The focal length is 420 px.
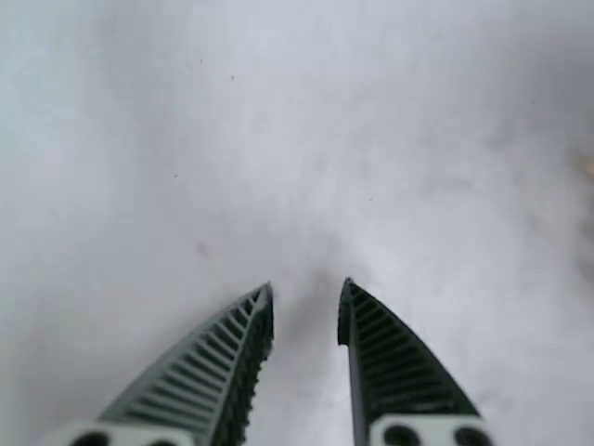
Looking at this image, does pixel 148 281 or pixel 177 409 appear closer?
pixel 177 409

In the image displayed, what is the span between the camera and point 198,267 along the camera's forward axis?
6.11 inches

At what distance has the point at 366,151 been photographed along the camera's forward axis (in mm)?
143

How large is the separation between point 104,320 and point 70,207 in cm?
4.7

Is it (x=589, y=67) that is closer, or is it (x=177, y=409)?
(x=177, y=409)

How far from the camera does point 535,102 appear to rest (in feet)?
0.432

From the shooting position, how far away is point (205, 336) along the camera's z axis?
0.106 meters

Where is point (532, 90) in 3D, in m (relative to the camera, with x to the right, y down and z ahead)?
(0.074, -0.042, 0.132)

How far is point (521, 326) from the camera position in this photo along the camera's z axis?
13.0cm

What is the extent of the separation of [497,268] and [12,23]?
21.7cm

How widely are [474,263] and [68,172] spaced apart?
0.512 ft

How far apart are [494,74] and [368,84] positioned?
3.9cm

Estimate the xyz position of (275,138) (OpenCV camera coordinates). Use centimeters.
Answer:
(-0.8, -3.1, 15.0)

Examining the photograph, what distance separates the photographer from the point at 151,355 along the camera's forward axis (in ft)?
0.519

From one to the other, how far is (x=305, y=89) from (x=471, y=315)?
0.307ft

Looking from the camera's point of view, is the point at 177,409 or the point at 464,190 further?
the point at 464,190

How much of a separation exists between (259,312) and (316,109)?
0.073 meters

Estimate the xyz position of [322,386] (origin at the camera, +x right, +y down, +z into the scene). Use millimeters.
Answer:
(9, 55, 143)

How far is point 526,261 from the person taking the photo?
0.429 ft

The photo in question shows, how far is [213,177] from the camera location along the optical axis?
15.5 cm

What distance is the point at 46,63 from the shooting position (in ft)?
0.568
